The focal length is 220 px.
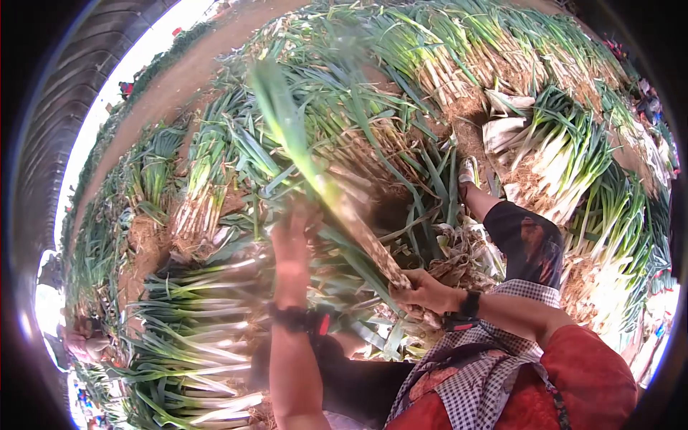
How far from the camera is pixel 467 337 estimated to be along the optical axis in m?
0.408

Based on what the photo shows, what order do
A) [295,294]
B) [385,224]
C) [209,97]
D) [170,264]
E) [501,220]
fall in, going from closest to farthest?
[295,294] < [501,220] < [385,224] < [170,264] < [209,97]

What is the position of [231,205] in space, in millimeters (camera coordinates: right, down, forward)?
(-649, -127, 1058)

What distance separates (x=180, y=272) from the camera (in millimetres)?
973

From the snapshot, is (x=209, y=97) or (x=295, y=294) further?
(x=209, y=97)

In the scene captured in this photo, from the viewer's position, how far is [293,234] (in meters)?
0.319

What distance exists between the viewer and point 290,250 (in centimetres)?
31.2

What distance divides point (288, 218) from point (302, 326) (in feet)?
0.543

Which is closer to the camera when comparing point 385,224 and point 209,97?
point 385,224

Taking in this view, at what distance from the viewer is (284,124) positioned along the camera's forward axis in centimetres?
33.7

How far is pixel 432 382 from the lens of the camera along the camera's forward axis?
0.305 m

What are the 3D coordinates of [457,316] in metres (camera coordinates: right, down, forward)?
(0.196, 0.162, 0.352)

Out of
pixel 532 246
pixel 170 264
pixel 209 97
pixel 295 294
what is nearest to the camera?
pixel 295 294

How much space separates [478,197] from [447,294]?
481mm

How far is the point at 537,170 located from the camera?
616 mm

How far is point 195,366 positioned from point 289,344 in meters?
0.713

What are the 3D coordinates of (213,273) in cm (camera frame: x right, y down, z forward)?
(-66.4, 21.7, 89.6)

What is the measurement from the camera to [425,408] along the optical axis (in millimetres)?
228

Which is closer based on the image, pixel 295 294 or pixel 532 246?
pixel 295 294

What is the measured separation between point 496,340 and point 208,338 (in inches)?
38.07

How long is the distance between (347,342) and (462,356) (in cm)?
34.9

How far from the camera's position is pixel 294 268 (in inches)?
12.14

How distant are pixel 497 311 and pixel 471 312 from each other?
2.27 inches
